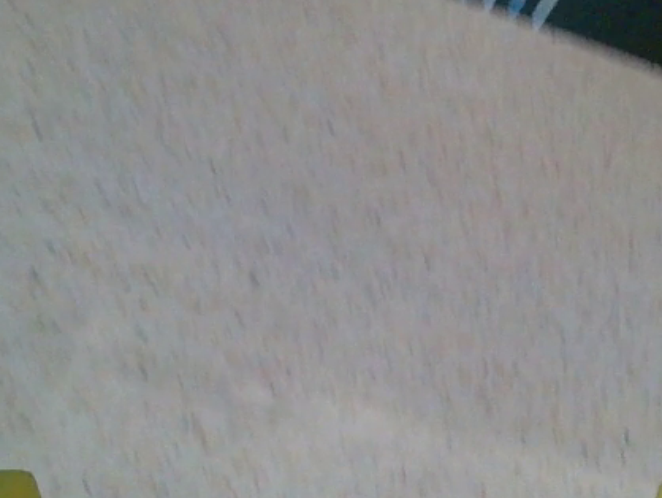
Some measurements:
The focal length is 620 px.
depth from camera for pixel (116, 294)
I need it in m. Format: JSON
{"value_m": 0.296}

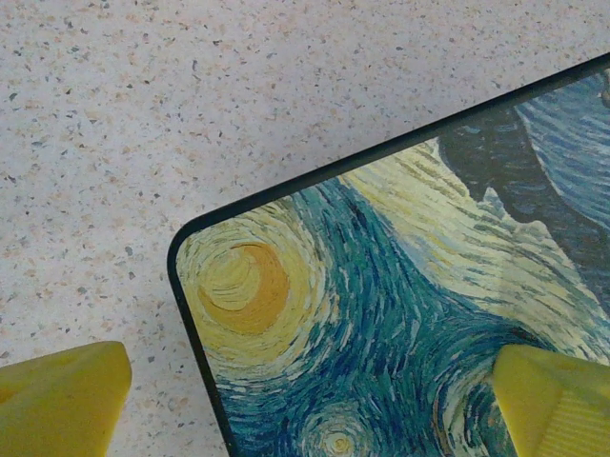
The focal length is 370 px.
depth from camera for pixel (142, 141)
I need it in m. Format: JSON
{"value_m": 0.185}

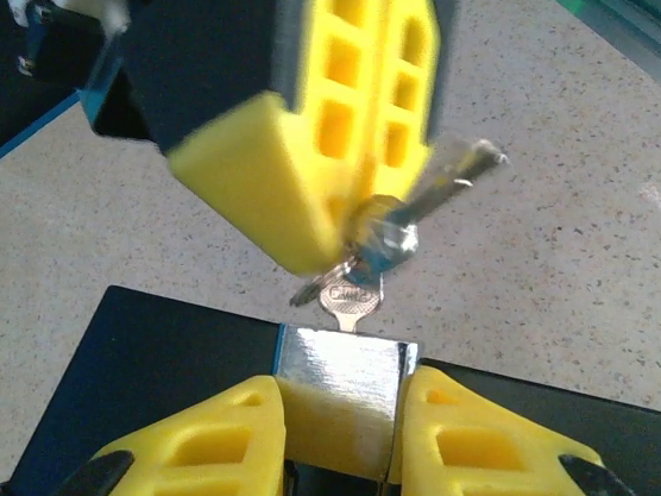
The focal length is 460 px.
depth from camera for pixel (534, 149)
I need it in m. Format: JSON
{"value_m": 0.309}

